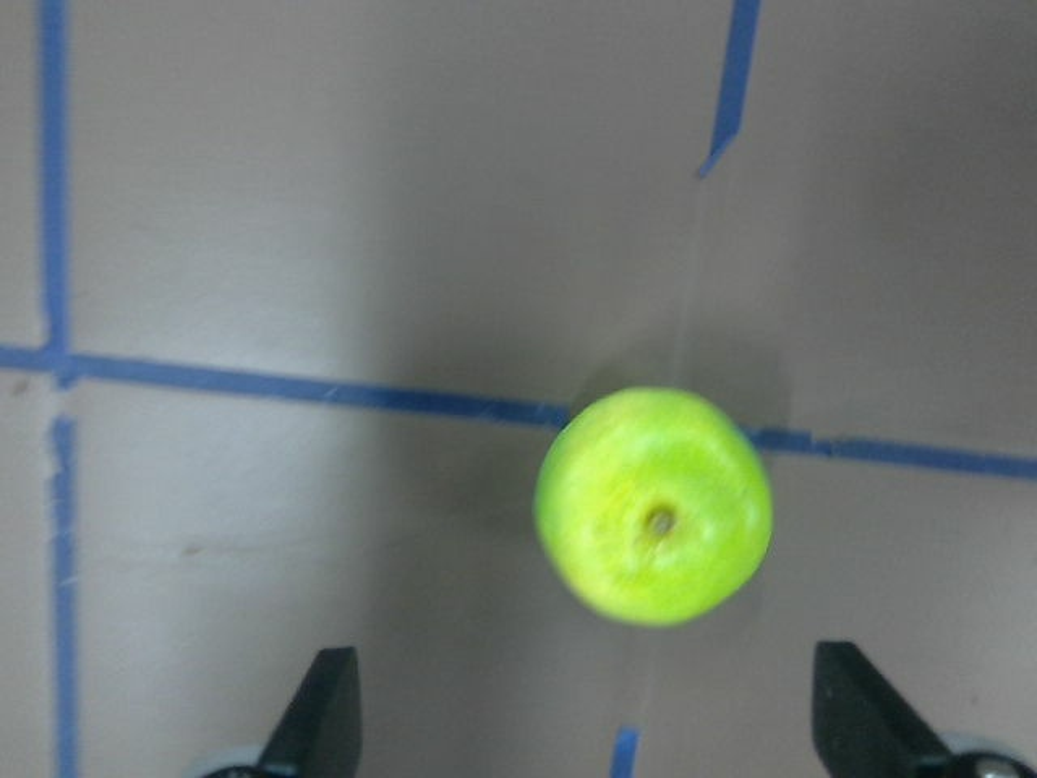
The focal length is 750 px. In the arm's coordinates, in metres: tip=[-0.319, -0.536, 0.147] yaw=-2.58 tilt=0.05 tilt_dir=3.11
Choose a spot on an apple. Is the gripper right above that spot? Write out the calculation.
Apple: pixel (653, 493)
Going straight down, the gripper lands at: (551, 530)
Offset right in the picture ≈ 0.032 m
Offset up in the picture ≈ 0.014 m
Picture right, in the arm's axes = (cos(yaw), sin(yaw)) = (cos(-2.58), sin(-2.58)) = (-0.846, -0.533)
Picture up, in the arm's axes = (-sin(yaw), cos(yaw)) = (0.533, -0.846)
Move = offset right × picture right + offset up × picture up = 0.032 × (-0.846, -0.533) + 0.014 × (0.533, -0.846) = (-0.020, -0.029) m
Goal = tip + move = (-0.319, -0.536) + (-0.020, -0.029) = (-0.339, -0.565) m
Length of the move = √((-0.020)² + (-0.029)²) = 0.035 m
Lined up (within 0.02 m)? 0.035 ≥ 0.02, so no
